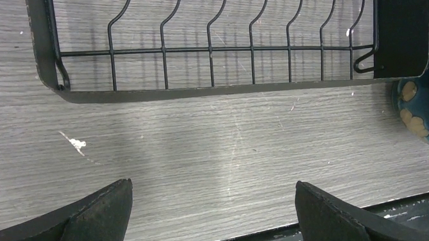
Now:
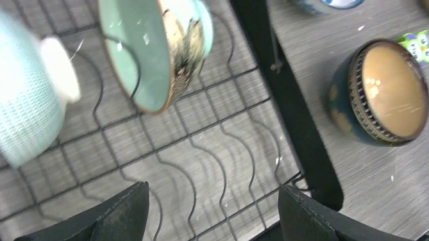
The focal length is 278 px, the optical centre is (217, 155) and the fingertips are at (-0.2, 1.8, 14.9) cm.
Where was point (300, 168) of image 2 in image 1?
[375, 42]
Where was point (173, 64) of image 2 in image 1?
out of view
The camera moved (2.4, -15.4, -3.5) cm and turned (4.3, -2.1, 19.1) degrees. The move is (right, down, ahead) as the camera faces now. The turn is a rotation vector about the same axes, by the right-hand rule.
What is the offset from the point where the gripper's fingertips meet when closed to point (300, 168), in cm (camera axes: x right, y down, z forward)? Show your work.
Match in image 1: (375, 42)
Lens distortion: small
With the camera's turn undone = (375, 42) rotated by (-4.3, 2.1, -19.1) degrees = (341, 18)
Parallax in y = 18 - 168 = -150 px
Pixels from centre = 18 - 155 = -137 px
Depth = (focal length * move down - pixels from centre * move ahead) / parallax = (278 * (-15.4) - (-137) * (-3.5)) / (-150) = (-4281.2 - 479.5) / (-150) = -4760.7 / (-150) = 31.7 cm
Right of the camera = (x - centre x) * depth / focal length = (300 - 217) * 31.7 / 278 = 9.5 cm
Down from the camera = (y - centre y) * depth / focal length = (168 - 155) * 31.7 / 278 = 1.5 cm
From the fingertips = (right, down, depth) - fingertips = (9.5, 1.5, 31.7) - (-0.2, 1.8, 14.9) = (9.7, -0.3, 16.8) cm
Would the fingertips close on that exact spot? no
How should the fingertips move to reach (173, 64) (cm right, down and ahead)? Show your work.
Match in image 1: out of view, so can't triangulate
Depth ≈ 17.7 cm
Right of the camera = (x - centre x) * depth / focal length = (173 - 217) * 17.7 / 278 = -2.8 cm
Down from the camera = (y - centre y) * depth / focal length = (64 - 155) * 17.7 / 278 = -5.8 cm
From the fingertips = (right, down, depth) - fingertips = (-2.8, -5.8, 17.7) - (-0.2, 1.8, 14.9) = (-2.6, -7.6, 2.8) cm
Would the fingertips close on that exact spot? no
